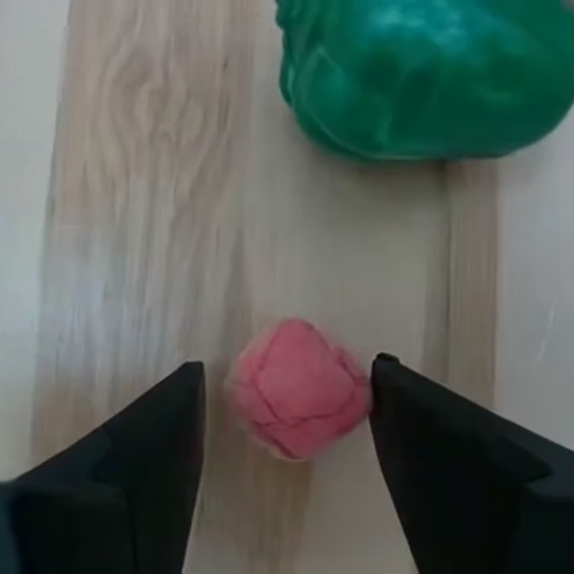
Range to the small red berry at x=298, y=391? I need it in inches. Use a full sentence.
The estimated depth of the small red berry at x=298, y=391 from the camera is 3.8 inches.
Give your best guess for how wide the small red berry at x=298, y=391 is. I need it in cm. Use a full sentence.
Measured across, the small red berry at x=298, y=391 comes to 2.5 centimetres.
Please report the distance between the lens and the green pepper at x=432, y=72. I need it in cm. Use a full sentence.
The z-distance from the camera to the green pepper at x=432, y=72 is 8.3 centimetres.
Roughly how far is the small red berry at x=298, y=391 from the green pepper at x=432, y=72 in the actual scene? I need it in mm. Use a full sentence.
distance from the small red berry at x=298, y=391 to the green pepper at x=432, y=72 is roughly 59 millimetres
